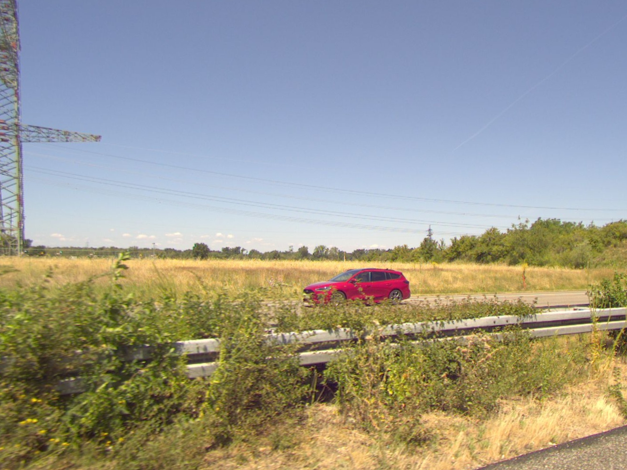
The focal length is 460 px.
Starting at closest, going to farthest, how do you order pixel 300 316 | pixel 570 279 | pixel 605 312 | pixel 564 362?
pixel 300 316 → pixel 564 362 → pixel 605 312 → pixel 570 279

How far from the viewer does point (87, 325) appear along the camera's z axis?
11.9ft

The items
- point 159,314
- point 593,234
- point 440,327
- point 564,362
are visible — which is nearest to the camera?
point 159,314

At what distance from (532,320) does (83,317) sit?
16.8 feet

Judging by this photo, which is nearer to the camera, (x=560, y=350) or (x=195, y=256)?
(x=560, y=350)

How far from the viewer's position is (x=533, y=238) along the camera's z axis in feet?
230

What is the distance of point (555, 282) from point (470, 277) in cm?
813

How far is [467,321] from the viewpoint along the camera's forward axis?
17.0ft

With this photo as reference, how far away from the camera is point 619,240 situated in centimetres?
5909

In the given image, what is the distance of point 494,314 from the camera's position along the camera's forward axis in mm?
5410

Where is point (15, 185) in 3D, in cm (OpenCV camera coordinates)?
(-5063, -799, 8336)

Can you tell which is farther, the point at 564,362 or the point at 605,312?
the point at 605,312

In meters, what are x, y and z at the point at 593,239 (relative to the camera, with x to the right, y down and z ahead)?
(39.20, 0.59, 62.51)

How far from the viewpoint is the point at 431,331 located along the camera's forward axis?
16.4 ft

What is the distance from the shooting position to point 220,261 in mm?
32616

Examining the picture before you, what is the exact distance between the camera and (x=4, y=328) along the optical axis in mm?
3320

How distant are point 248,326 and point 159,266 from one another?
980 inches

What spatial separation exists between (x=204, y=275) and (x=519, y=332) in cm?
2252

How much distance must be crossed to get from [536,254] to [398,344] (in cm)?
7203

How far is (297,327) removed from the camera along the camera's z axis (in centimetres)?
413

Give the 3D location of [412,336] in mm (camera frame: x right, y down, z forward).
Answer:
(1048, 1033, 4819)

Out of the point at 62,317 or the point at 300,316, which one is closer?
the point at 62,317

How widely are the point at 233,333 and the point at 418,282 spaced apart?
1650cm
